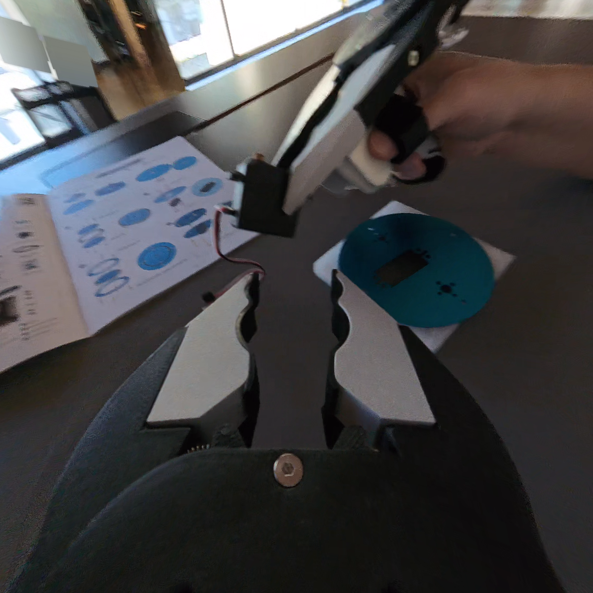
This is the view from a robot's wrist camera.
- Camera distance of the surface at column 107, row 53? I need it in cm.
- 298.3cm
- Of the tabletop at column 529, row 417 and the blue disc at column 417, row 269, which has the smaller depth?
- the tabletop
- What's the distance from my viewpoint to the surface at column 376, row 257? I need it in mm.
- 214mm
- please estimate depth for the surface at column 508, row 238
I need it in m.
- 0.228m
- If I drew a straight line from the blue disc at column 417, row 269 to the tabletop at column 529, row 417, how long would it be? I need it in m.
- 0.117m
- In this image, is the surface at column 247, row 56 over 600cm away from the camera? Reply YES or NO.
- NO
